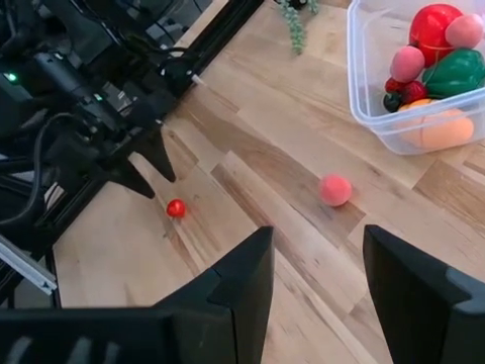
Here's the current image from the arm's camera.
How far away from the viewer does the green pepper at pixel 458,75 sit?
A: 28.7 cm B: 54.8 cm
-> A
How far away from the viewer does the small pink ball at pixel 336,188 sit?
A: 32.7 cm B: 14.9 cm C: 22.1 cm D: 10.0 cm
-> A
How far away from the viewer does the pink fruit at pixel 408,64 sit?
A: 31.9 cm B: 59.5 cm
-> A
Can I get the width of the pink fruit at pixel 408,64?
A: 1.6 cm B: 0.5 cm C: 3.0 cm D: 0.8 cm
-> C
